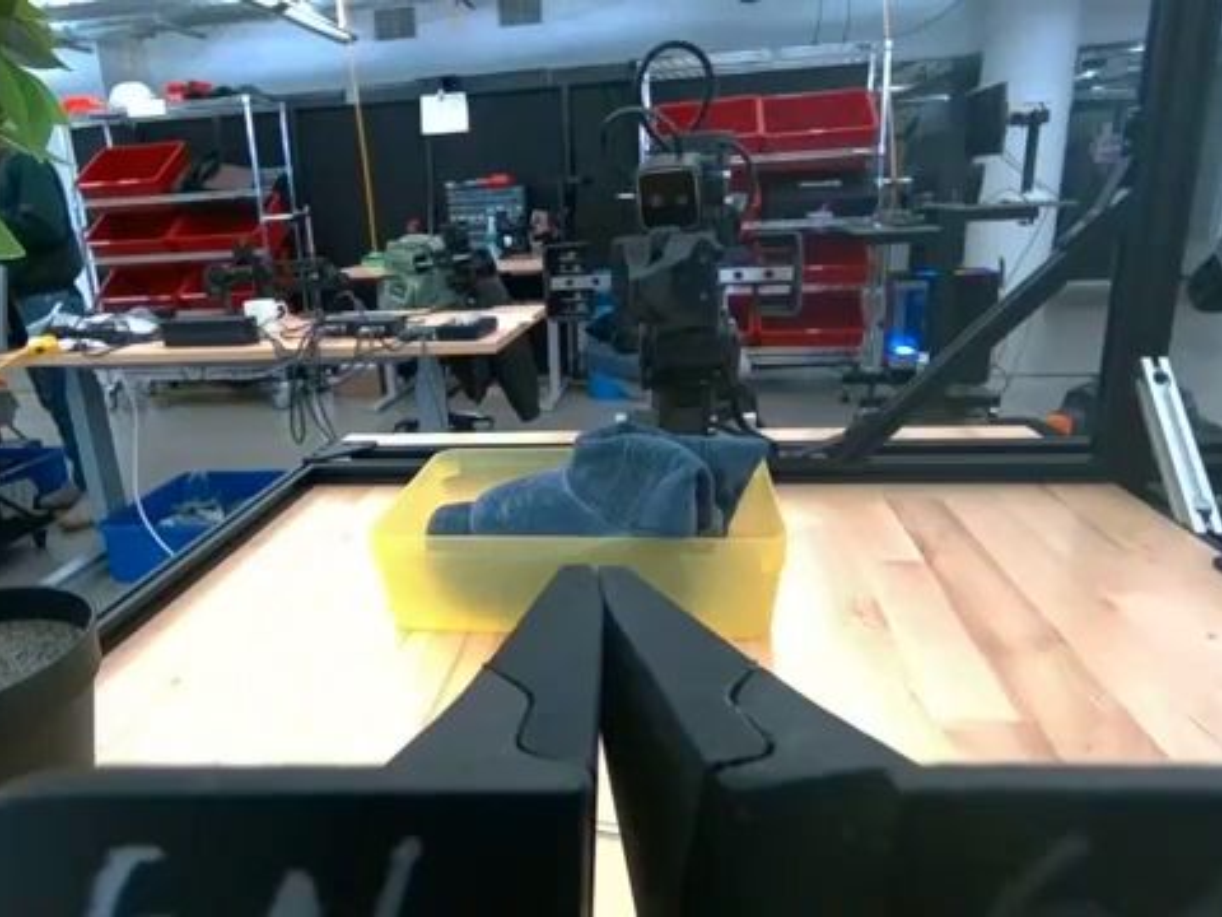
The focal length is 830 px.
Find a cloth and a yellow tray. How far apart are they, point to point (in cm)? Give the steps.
Cloth: pixel (650, 482), depth ≈ 49.6 cm
Yellow tray: pixel (462, 582), depth ≈ 51.4 cm
Difference across the image ≈ 13.0 cm
Depth difference = 51.4 - 49.6 = 1.8 cm
Distance = √(difference across the image² + depth difference²) = √(13.0² + 1.8²) = 13.1 cm
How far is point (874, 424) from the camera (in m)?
0.762
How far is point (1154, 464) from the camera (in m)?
0.688
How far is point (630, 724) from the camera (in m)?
0.082
